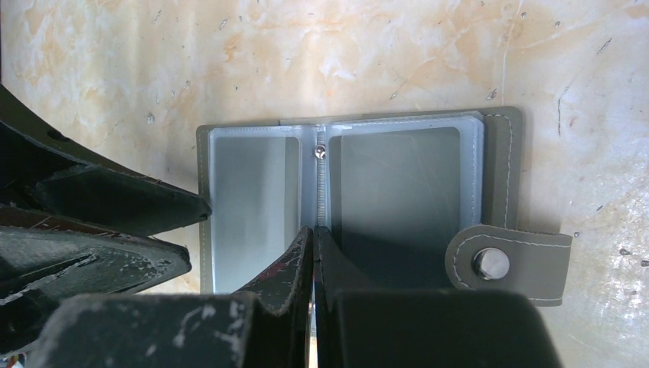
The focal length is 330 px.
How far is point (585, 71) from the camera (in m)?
0.103
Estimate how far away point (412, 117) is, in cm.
13.0
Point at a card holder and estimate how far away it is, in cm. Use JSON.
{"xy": [398, 184], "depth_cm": 13.1}
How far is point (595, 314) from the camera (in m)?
0.106
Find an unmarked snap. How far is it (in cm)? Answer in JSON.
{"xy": [490, 263], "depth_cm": 11.3}
